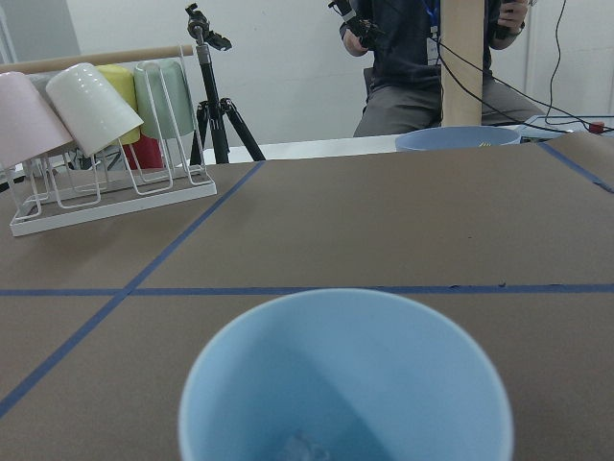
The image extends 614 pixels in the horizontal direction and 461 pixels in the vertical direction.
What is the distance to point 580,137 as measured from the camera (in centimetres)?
59.7

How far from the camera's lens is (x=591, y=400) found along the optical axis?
0.193 m

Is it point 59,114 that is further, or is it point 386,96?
point 386,96

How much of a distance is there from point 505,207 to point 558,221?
0.050m

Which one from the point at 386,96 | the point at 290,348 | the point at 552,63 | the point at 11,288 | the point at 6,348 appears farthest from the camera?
the point at 552,63

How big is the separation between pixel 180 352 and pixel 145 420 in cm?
5.1

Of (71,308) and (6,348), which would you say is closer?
(6,348)

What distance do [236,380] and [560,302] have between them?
20.5 cm

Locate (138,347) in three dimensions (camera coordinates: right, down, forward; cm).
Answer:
(-10.2, 6.9, 26.9)

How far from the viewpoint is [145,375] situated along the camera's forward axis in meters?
0.243

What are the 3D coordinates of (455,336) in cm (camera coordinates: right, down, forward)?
(4.8, 3.4, 14.6)

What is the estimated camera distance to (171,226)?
465 mm

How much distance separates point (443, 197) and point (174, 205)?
30.8 cm

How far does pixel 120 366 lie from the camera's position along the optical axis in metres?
0.253

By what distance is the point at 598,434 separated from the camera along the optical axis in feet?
0.581

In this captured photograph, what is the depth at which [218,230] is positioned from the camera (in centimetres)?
43.8

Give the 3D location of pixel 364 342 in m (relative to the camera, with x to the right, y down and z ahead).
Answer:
(0.022, 0.042, 0.173)

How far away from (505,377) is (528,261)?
127 millimetres

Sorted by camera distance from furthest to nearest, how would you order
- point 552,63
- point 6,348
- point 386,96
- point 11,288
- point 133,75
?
point 552,63 → point 386,96 → point 133,75 → point 11,288 → point 6,348

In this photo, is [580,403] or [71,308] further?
[71,308]

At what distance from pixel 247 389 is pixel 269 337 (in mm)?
20

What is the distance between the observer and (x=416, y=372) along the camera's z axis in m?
0.161

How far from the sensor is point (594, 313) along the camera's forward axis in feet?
0.820
